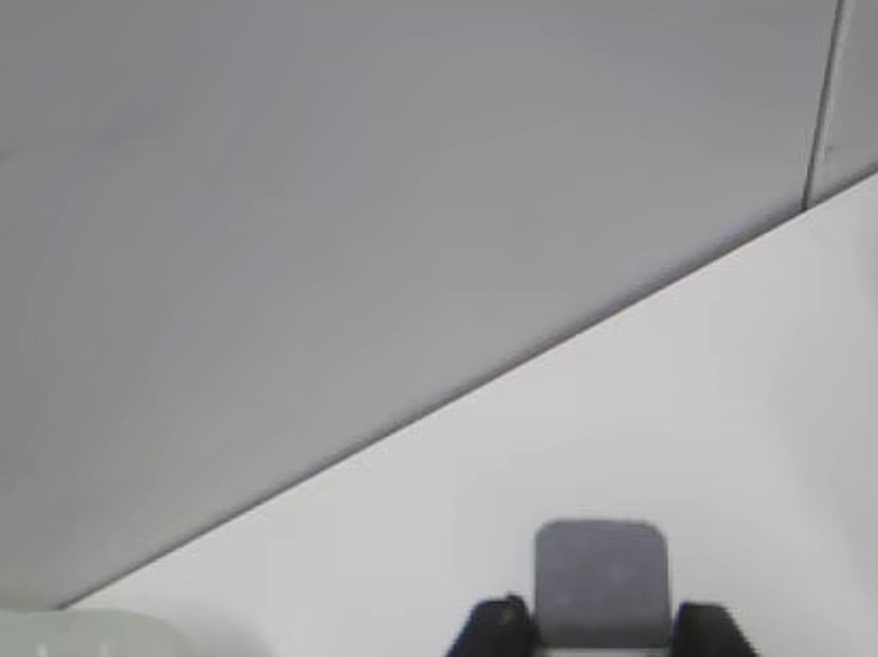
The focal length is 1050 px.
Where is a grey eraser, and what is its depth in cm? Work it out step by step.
Location: (602, 598)
Edges: (536, 584), (669, 584)
Apparent span = 669 − 536 = 133 px
Actual span ≈ 1.5 cm
Depth = focal length × actual span ÷ apparent span = 1050 × 1.5 ÷ 133 = 11.8 cm
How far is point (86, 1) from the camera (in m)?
0.21
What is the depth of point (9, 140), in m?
0.22
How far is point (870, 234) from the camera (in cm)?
40.1
